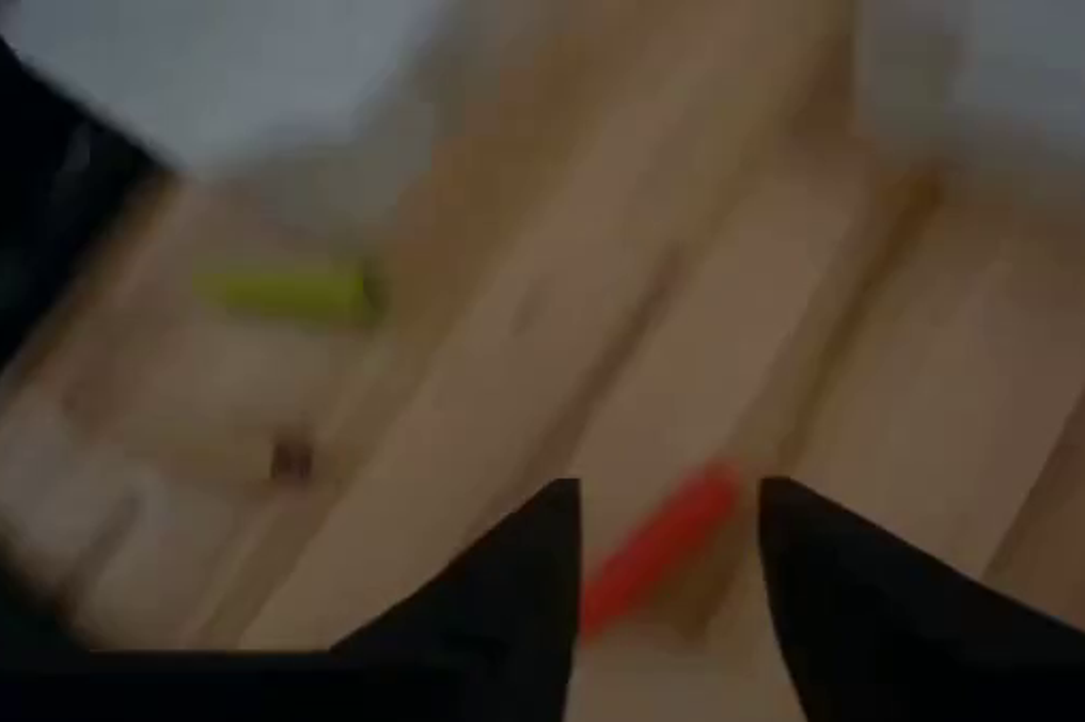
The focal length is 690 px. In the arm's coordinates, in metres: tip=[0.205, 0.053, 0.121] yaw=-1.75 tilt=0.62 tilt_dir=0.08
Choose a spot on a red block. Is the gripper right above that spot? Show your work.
Red block: pixel (654, 547)
Where the gripper would land: (710, 541)
Offset right in the image ≈ -0.020 m
Offset up in the image ≈ -0.002 m
Image right, in the arm's axes = (cos(yaw), sin(yaw)) = (cos(-1.75), sin(-1.75)) = (-0.178, -0.984)
Image up, in the arm's axes = (-sin(yaw), cos(yaw)) = (0.984, -0.178)
Move = offset right × image right + offset up × image up = -0.020 × (-0.178, -0.984) + (-0.002) × (0.984, -0.178) = (0.002, 0.020) m
Target = tip + move = (0.205, 0.053) + (0.002, 0.020) = (0.207, 0.073) m
Distance to move = √(0.002² + 0.020²) = 0.02010 m
Lined up (within 0.02 m)? 0.02010 ≥ 0.02, so no
